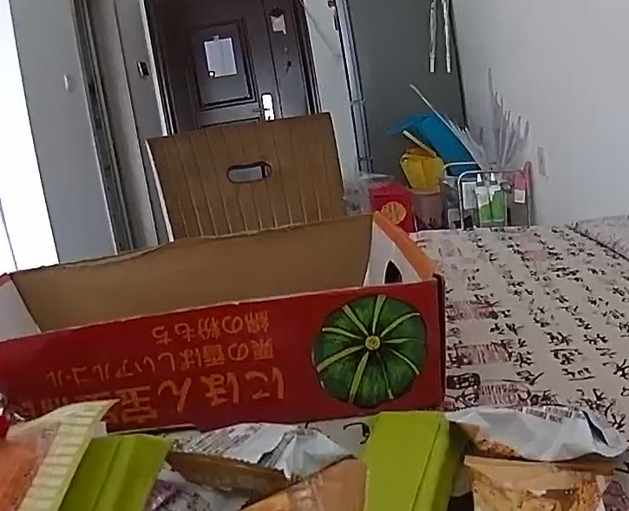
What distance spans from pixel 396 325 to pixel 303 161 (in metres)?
1.075

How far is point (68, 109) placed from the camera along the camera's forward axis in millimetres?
3196

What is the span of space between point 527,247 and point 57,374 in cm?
51.7

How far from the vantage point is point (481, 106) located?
106.12 inches

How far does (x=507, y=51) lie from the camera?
215.8cm

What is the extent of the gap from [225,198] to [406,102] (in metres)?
1.997

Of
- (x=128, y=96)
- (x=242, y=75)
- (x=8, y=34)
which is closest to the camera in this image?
(x=8, y=34)

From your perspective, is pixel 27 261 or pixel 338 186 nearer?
pixel 338 186

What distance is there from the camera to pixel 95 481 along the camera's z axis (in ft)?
0.679

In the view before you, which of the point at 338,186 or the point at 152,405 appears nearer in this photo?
the point at 152,405

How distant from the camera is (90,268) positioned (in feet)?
1.709

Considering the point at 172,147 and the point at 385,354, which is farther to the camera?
the point at 172,147

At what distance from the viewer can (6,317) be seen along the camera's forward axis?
1.589ft

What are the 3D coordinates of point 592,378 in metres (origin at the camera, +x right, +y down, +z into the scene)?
(0.161, 0.062, 0.342)

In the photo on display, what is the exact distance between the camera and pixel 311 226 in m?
0.523

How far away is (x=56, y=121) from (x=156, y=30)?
2.002 meters

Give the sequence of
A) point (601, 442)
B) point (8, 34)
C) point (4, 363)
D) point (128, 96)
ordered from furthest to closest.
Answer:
point (128, 96), point (8, 34), point (4, 363), point (601, 442)

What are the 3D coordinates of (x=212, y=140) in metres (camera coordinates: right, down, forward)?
(-0.208, -0.248, 1.339)

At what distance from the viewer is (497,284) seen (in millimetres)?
543

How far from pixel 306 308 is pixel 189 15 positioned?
485.7 cm

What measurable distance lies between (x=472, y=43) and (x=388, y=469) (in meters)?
2.752

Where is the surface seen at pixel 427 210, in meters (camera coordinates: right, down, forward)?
(0.404, -0.172, 2.314)

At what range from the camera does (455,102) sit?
3.089 metres
